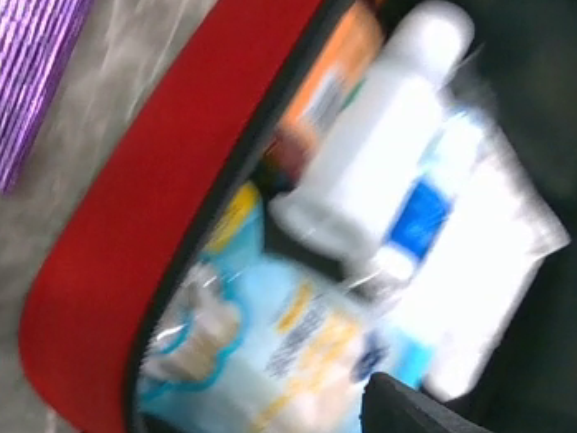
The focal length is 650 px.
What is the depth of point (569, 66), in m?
0.257
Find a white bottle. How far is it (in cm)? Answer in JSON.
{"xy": [359, 177], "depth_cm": 23.4}
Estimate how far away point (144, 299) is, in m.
0.155
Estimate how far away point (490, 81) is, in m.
0.285
